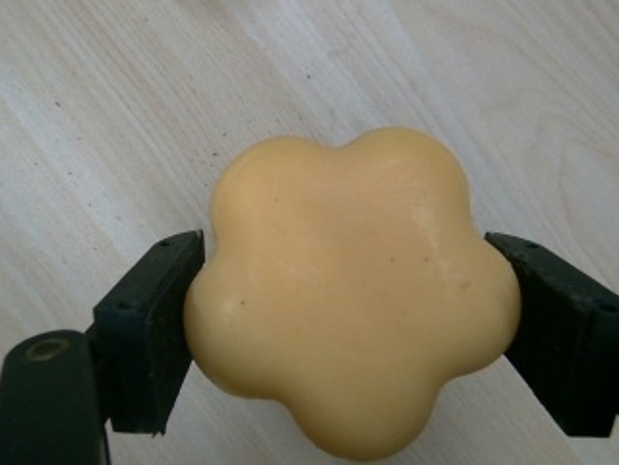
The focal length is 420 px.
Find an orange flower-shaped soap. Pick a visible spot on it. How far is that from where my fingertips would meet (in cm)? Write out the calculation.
Where the fingertips would meet: at (338, 256), depth ≈ 11.2 cm
Orange flower-shaped soap: at (353, 297), depth ≈ 7.1 cm
Forward = object depth − fingertip depth = 7.1 − 11.2 = -4.1 cm
Right of the fingertips ≈ -0.1 cm
Down from the fingertips ≈ 0.5 cm
Total distance = √(forward² + right² + down²) = √((-4.1)² + (-0.1)² + 0.5²) = 4.1 cm
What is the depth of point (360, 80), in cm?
15.1
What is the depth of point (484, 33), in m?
0.15
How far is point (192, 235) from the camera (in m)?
0.09
